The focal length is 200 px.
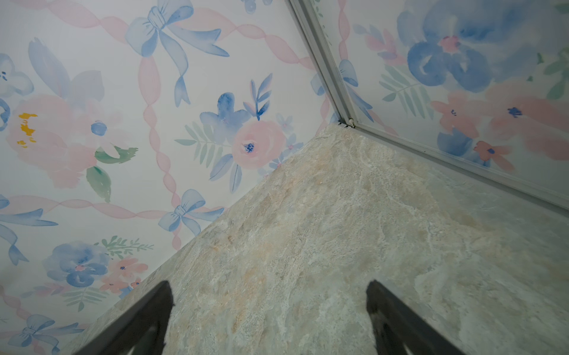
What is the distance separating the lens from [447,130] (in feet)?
0.923

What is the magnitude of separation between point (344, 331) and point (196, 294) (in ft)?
1.007

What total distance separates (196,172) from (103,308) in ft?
1.668

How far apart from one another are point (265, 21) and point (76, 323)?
948mm

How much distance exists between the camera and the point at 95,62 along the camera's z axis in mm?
384

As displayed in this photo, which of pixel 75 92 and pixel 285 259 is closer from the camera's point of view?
pixel 285 259

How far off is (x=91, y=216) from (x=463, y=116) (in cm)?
74.7

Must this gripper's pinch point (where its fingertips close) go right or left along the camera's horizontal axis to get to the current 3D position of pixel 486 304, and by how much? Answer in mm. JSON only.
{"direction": "right", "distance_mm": 197}

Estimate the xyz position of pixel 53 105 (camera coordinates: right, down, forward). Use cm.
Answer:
(-43.3, -13.4, 39.3)

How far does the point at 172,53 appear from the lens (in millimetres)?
406

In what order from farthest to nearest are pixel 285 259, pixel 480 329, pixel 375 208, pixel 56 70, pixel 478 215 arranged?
pixel 56 70 > pixel 285 259 > pixel 375 208 > pixel 478 215 > pixel 480 329

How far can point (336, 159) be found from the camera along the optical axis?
43.6cm

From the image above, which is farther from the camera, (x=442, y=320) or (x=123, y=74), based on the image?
(x=123, y=74)

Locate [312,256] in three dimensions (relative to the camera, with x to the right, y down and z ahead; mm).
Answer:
(64, 118, 317)

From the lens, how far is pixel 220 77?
444 millimetres

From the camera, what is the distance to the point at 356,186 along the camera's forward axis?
0.358 meters

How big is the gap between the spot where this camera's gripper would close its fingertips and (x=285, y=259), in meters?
0.263

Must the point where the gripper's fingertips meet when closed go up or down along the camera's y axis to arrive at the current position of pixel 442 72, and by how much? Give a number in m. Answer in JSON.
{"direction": "up", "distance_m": 0.167}

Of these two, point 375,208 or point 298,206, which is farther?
point 298,206

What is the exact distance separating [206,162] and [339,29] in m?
0.392

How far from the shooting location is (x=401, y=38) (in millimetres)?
254

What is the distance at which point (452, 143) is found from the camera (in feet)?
0.942

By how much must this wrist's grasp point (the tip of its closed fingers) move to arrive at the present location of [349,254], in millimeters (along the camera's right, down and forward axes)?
(111, 52, 191)

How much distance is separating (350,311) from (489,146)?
0.253 meters

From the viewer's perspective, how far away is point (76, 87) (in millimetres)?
392

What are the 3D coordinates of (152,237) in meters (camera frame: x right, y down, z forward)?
(-0.335, 0.157, 0.561)

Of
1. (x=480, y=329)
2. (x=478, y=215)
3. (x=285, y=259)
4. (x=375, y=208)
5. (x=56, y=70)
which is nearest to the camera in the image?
(x=480, y=329)
